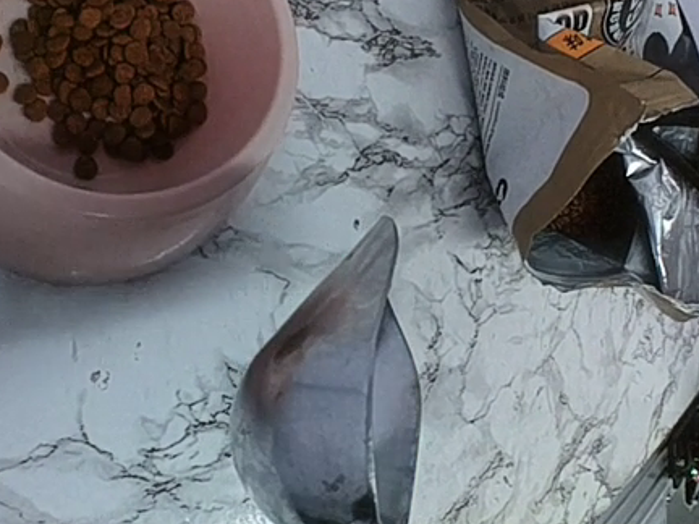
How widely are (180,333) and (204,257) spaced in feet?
0.108

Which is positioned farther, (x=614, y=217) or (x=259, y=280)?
(x=614, y=217)

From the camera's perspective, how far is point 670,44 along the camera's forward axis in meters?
0.385

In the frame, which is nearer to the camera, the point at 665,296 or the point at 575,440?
the point at 665,296

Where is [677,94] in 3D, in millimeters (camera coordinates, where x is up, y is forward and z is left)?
(97, 262, -185)

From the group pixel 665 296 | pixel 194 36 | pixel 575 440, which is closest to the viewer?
pixel 194 36

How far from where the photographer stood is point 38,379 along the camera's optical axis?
170mm

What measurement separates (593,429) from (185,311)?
353 mm

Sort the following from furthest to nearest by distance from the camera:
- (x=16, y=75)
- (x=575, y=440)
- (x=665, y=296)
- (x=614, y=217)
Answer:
(x=575, y=440), (x=614, y=217), (x=665, y=296), (x=16, y=75)

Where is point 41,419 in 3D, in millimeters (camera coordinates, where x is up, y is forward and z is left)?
(-55, 168, 110)

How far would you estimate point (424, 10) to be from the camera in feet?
1.105

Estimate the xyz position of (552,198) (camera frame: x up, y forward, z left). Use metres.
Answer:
(0.035, 0.277, -0.108)

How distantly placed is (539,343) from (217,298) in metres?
0.243

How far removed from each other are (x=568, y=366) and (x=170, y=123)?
33.3cm

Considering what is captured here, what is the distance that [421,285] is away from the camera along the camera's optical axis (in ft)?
0.975

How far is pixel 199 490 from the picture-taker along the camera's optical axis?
202 millimetres

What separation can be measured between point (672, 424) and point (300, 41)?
0.577 m

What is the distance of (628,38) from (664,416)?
42.6 cm

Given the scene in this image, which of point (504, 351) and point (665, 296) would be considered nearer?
point (665, 296)

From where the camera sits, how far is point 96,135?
18.4cm

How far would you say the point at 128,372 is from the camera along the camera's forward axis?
0.631ft

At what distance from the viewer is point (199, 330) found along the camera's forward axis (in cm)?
21.4

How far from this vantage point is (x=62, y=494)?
0.168m
